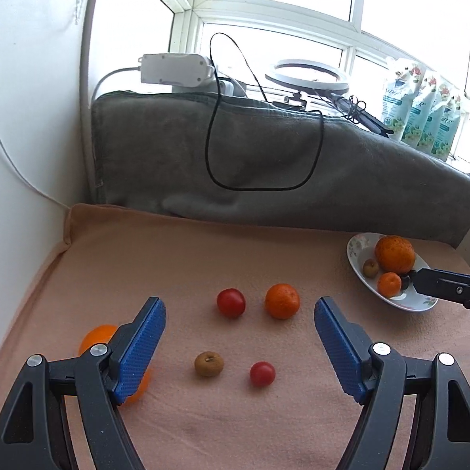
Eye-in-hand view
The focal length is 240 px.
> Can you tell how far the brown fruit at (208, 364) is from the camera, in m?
Around 0.195 m
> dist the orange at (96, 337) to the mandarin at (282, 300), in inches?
Around 7.4 in
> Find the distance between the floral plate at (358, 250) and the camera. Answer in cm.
Around 36.0 cm
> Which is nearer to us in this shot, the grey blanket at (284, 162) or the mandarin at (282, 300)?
The mandarin
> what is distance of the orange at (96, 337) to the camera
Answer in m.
Around 0.161 m
